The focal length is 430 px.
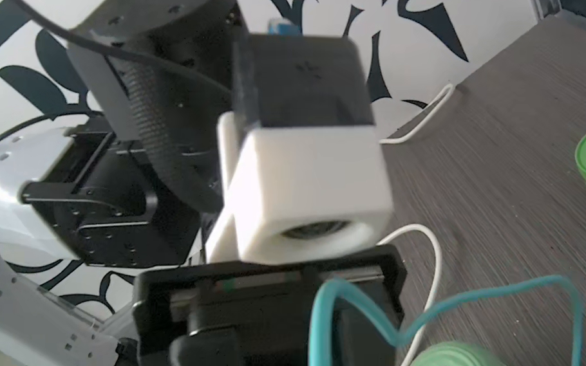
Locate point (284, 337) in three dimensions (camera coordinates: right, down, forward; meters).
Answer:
(-0.002, 0.051, 0.152)

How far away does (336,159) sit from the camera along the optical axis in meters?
0.087

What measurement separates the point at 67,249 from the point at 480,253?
1.271 ft

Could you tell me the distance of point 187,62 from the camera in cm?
17.1

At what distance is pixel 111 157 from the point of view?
0.845 feet

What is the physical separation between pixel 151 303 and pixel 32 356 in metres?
0.391

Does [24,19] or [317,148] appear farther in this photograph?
[24,19]

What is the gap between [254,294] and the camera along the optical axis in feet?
0.526

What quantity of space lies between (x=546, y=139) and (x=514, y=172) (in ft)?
0.181

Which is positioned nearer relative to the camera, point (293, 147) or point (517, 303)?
point (293, 147)

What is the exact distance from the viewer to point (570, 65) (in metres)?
0.541

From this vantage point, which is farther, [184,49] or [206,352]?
[184,49]

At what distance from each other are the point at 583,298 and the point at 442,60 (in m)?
0.467

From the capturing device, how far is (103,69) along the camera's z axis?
0.610 feet

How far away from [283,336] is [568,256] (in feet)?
1.187

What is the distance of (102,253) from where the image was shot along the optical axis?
261 mm

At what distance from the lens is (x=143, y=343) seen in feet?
0.521

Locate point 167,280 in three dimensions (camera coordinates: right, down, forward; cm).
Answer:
(-4.4, 3.4, 16.3)

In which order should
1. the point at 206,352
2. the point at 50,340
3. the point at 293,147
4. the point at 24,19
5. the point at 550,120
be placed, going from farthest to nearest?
the point at 24,19 → the point at 550,120 → the point at 50,340 → the point at 206,352 → the point at 293,147

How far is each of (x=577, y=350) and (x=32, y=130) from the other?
42.9 cm

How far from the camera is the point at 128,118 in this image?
204mm

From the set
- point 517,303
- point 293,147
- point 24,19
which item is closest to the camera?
point 293,147

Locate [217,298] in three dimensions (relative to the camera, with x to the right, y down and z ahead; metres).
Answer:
(-0.026, 0.039, 0.159)
